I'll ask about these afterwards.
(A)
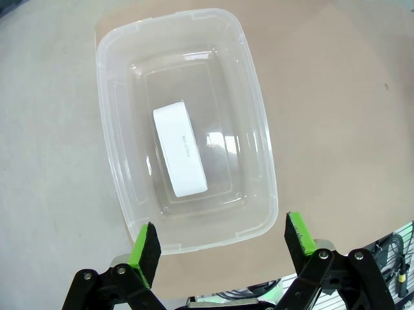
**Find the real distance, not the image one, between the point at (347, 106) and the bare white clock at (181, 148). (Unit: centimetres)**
34.7 centimetres

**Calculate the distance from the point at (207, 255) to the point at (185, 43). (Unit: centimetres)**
38.5 centimetres

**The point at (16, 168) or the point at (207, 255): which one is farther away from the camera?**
the point at (16, 168)

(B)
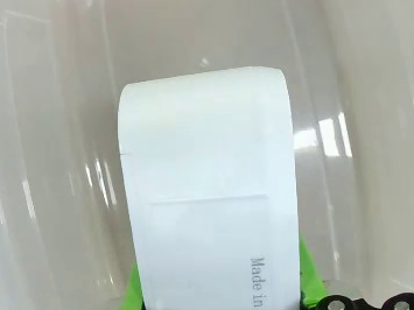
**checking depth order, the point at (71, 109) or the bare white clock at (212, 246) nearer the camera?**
the bare white clock at (212, 246)

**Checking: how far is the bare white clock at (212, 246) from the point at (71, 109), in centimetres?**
17.3 centimetres

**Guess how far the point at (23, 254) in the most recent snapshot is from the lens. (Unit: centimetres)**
17.8 centimetres

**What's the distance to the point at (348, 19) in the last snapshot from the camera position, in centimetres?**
25.0 centimetres

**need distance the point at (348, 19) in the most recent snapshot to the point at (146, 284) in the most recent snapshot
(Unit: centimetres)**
21.3 centimetres

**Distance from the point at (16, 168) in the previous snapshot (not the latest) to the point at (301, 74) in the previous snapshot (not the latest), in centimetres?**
156.2 centimetres

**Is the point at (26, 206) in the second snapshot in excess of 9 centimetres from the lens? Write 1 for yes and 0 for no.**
1

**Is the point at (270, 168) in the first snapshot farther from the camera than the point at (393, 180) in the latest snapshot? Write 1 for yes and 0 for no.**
1

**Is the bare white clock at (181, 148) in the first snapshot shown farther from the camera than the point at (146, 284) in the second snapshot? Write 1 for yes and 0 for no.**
1

